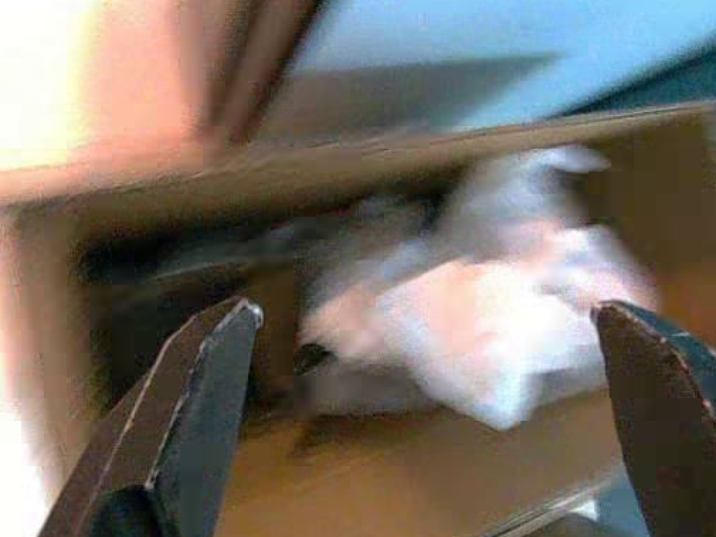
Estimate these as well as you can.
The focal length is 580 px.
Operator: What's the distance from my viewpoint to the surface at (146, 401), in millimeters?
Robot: About 76 millimeters.
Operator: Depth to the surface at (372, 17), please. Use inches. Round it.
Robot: About 13 inches.
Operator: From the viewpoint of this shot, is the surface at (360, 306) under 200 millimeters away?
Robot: No.
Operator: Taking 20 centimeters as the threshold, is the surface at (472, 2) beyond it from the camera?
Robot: Yes.
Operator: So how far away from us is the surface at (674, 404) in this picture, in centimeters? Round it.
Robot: About 8 centimeters.
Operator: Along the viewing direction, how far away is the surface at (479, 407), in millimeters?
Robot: About 286 millimeters.
